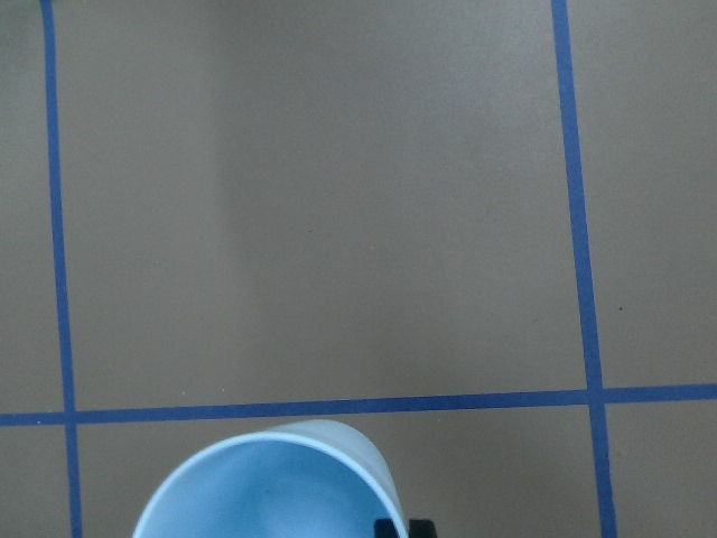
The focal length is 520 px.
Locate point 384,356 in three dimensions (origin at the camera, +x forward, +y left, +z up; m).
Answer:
(0.368, -0.019, -0.064)

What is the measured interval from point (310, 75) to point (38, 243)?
25.9 cm

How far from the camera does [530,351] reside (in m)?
0.352

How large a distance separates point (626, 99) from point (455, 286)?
17.1 centimetres

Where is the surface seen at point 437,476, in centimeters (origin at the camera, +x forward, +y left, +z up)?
(35.8, -5.5, -14.5)

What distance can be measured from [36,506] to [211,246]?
0.253 metres

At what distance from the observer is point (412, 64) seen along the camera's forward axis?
374 millimetres

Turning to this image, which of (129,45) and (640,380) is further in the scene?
(129,45)

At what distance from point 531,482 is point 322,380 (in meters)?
0.159

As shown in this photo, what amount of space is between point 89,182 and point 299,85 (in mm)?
187

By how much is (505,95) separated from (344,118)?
115 millimetres

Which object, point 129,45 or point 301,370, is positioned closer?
point 301,370

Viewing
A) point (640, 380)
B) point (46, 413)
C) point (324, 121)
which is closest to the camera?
point (640, 380)

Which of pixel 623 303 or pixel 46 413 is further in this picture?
pixel 46 413

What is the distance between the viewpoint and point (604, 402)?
34.2 centimetres

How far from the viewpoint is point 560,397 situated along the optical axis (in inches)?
13.65

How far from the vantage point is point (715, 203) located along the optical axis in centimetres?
33.6

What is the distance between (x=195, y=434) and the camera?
0.390 metres

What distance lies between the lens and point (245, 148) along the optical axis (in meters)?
0.393

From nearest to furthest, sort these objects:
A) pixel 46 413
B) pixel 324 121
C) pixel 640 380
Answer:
pixel 640 380
pixel 324 121
pixel 46 413

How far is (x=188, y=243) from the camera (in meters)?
0.398

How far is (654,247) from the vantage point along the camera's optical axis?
0.341 meters

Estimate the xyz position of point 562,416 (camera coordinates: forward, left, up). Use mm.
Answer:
(346, -137, -100)
